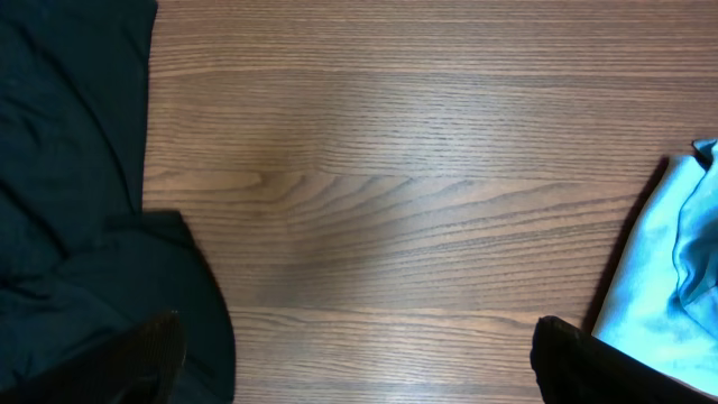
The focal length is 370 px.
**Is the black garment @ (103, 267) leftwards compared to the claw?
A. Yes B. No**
A

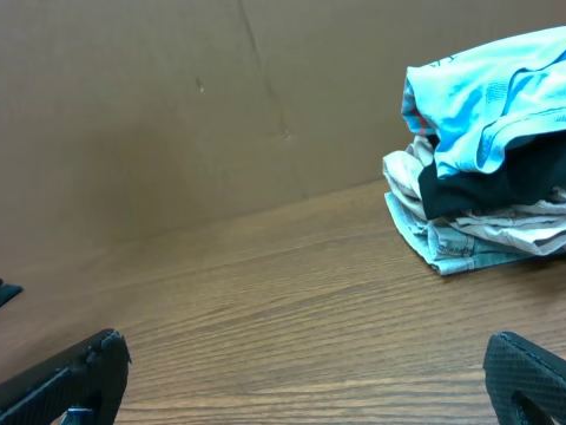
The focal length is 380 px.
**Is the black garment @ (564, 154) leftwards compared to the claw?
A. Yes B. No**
B

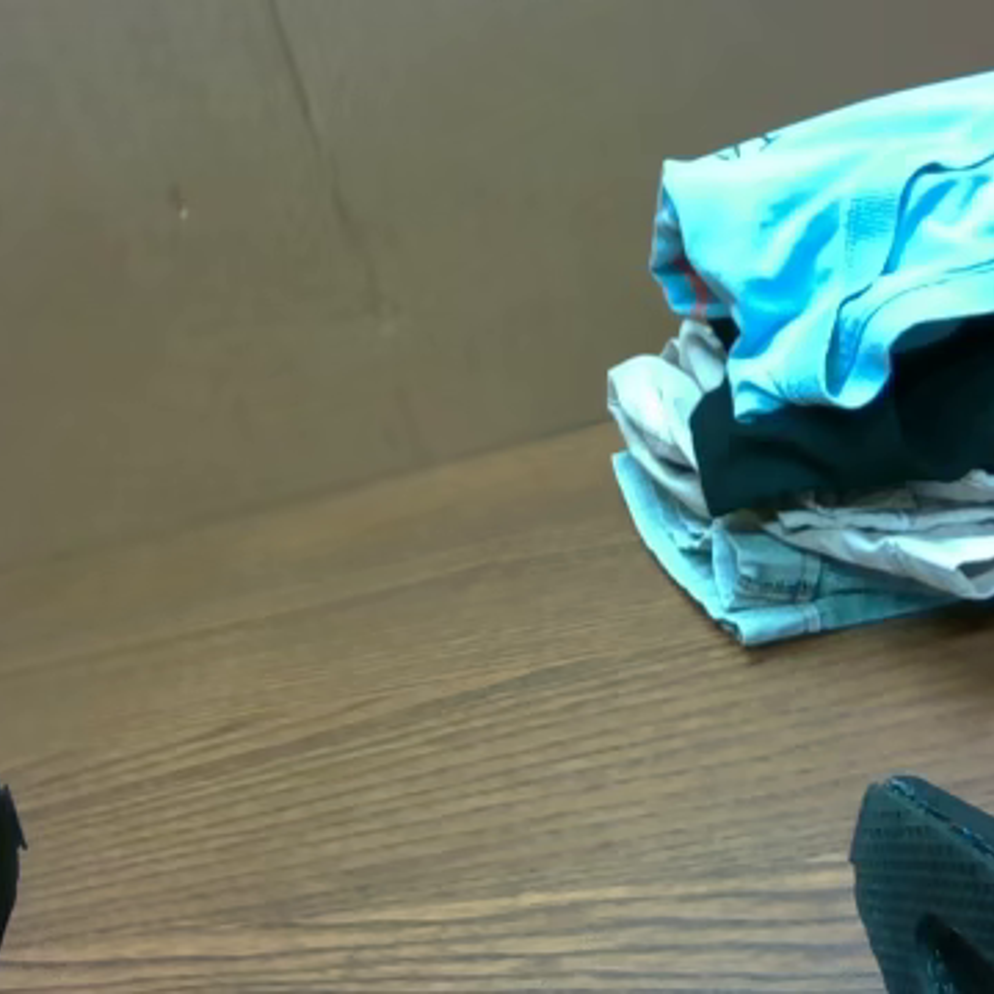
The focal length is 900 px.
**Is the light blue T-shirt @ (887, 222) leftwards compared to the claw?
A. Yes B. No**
B

